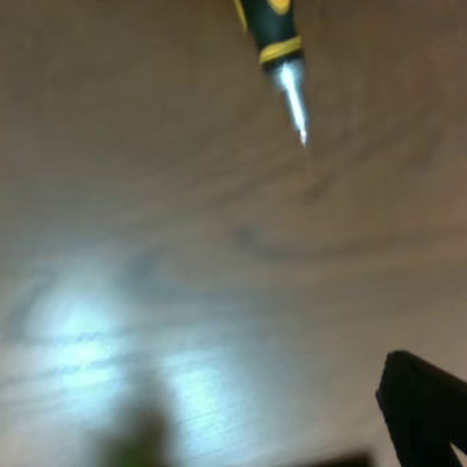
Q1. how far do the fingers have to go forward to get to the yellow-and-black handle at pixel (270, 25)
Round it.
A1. 18 cm.

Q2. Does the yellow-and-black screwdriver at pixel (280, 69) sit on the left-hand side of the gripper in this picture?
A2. Nope

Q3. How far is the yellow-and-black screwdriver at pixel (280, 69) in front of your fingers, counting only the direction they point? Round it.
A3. 18 cm in the pointing direction.

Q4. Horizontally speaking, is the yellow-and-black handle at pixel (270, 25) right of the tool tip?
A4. Yep

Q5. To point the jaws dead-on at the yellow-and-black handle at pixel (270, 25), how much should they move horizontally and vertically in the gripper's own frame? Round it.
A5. Shift 5 cm to the right and 8 cm up.

